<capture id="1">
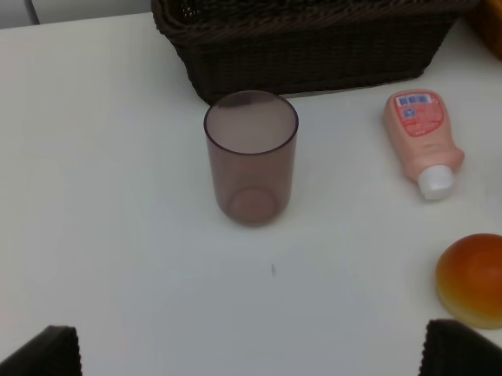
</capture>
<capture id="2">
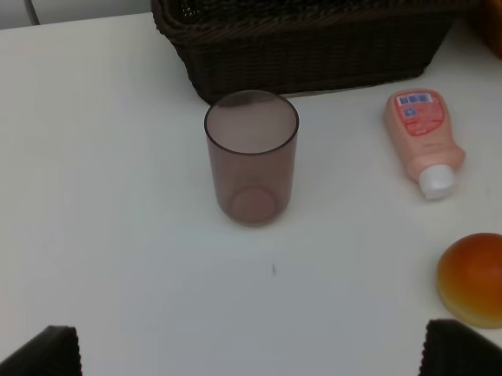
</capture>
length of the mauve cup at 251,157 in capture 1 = 107mm
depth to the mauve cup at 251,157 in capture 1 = 358mm
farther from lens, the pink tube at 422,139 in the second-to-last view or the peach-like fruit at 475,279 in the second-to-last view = the pink tube
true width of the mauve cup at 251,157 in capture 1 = 63mm
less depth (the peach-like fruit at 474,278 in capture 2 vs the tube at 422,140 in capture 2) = the peach-like fruit
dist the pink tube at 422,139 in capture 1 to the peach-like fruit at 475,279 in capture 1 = 141mm
